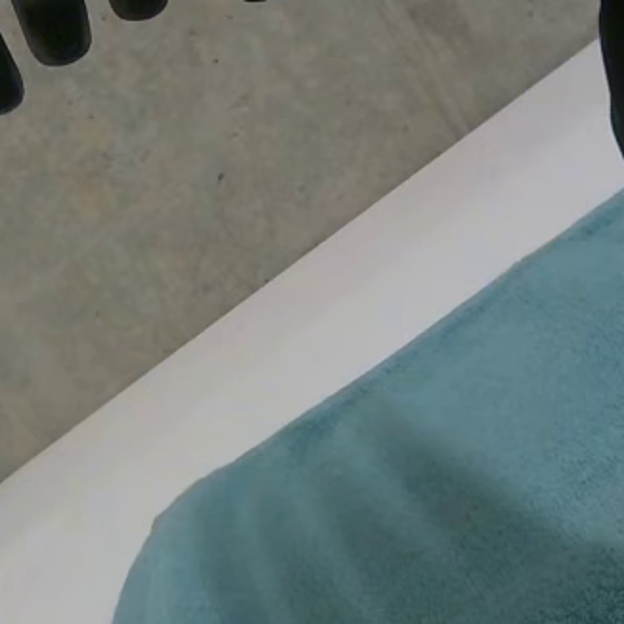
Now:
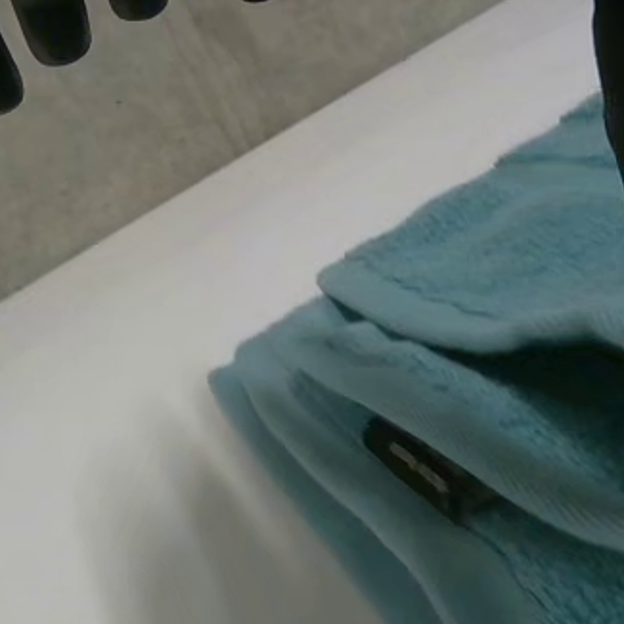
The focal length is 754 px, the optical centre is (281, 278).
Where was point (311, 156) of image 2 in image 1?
[539, 127]
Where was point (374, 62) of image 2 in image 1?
[587, 31]
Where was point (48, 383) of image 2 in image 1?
[327, 353]
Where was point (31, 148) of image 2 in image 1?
[270, 150]
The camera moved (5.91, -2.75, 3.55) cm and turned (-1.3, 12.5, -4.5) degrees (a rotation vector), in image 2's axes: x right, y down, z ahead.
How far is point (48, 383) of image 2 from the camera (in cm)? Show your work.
Same point in image 1: (327, 353)
Lens distortion: small
Corrected for the turn = (327, 353) rotated by (1.3, -12.5, 4.5) degrees = (156, 333)
Parallax in x = 156 − 48 = 108 px
Pixels from centre = 156 − 281 = -125 px
Depth = (focal length × move right − pixels from centre × move ahead) ÷ parallax = (754 × 5.91 − (-125) × 3.55) ÷ 108 = (4456.14 − (-443.75)) ÷ 108 = 4899.89 ÷ 108 = 45.4 cm
